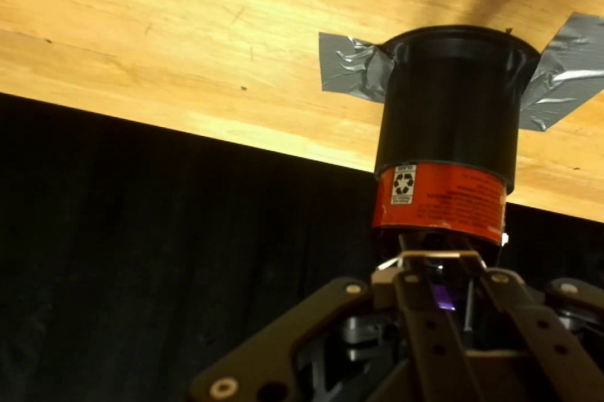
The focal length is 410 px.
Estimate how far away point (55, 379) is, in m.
0.52
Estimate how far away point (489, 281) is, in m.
0.13
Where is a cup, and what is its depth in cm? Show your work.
Position in the image: (442, 198)
Endpoints: (374, 210), (504, 216)
Span in pixels = sqrt((504 - 374)**2 + (216 - 210)**2) = 130 px
Real span ~ 6.7 cm
Depth = focal length * real span / span in pixels = 410 * 6.7 / 130 = 21.1 cm
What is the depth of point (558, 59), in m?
0.22
